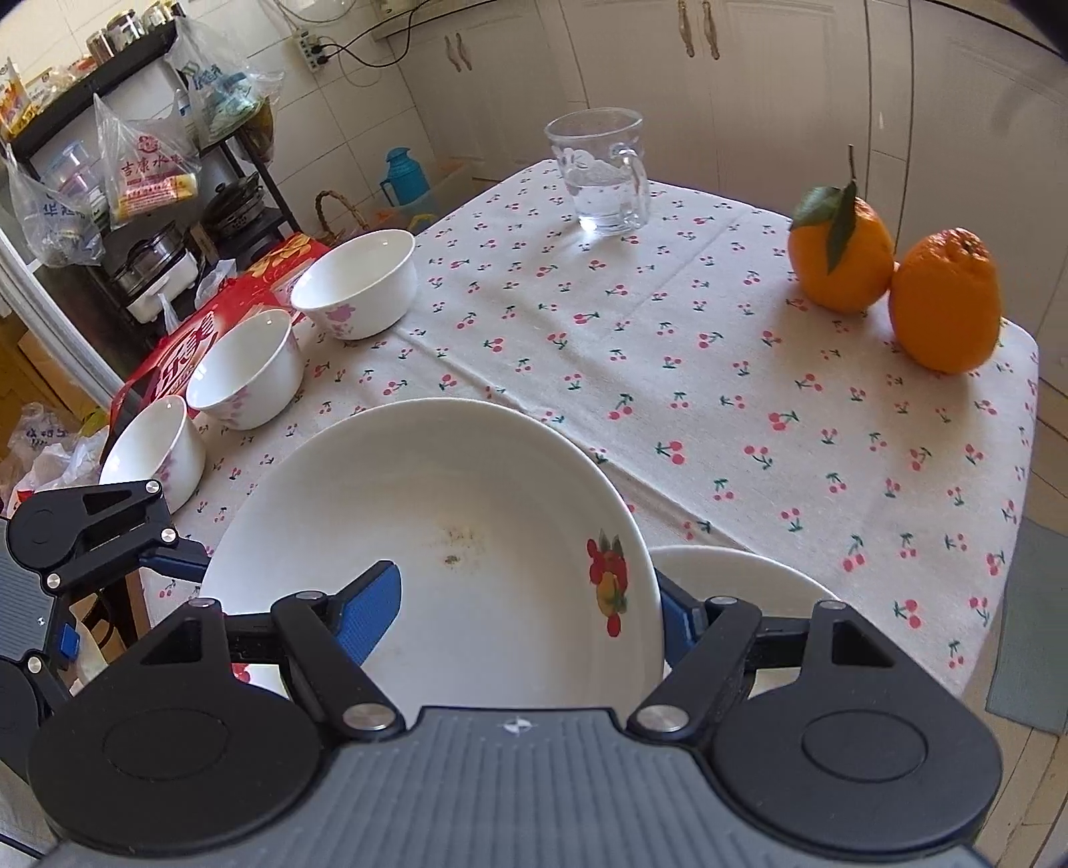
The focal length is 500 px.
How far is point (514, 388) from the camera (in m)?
0.312
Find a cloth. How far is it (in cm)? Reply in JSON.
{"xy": [747, 417], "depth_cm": 25.4}
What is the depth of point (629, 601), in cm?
11.8
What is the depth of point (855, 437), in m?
0.227
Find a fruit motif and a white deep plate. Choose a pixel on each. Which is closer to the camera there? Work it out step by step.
Fruit motif: at (609, 565), depth ≈ 12.8 cm
White deep plate: at (487, 511), depth ≈ 16.0 cm
Comparison: 12.8 < 16.0
Closer to the camera: fruit motif
